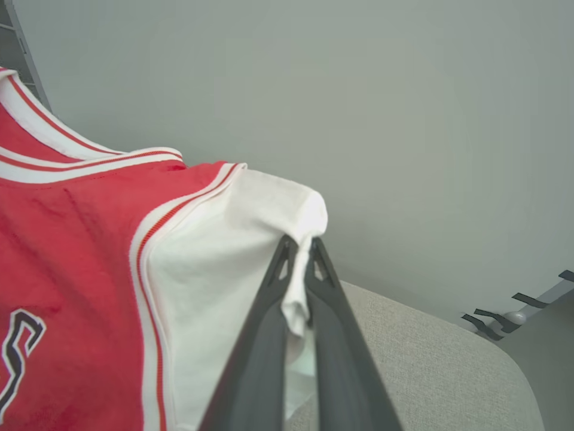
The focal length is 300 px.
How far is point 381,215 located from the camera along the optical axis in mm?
565

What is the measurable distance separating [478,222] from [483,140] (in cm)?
15.7

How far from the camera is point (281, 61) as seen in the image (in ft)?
1.478

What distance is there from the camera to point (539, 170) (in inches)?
16.41

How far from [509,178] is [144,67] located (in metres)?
0.655

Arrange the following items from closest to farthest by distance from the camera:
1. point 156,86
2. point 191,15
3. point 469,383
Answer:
point 469,383 < point 191,15 < point 156,86

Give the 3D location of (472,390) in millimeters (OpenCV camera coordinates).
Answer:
(225, 213, 347)

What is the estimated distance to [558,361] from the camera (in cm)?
86.4

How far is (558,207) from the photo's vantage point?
43.9 centimetres

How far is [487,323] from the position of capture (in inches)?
25.50

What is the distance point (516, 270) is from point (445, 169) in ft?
0.845

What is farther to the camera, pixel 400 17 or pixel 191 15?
pixel 191 15

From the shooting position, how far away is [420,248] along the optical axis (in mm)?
582

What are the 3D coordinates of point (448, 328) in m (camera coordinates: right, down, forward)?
(0.235, 0.164, 0.422)

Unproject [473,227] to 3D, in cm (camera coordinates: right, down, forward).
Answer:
(33.1, 2.1, 51.2)

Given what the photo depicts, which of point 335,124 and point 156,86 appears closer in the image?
point 335,124

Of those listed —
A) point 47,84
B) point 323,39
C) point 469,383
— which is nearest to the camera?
point 469,383

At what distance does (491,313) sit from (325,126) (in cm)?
54.3

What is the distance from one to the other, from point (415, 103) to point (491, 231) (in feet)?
0.885

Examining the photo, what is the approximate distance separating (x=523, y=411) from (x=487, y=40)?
1.506 feet

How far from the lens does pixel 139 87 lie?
22.67 inches

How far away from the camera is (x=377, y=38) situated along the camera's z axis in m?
0.386
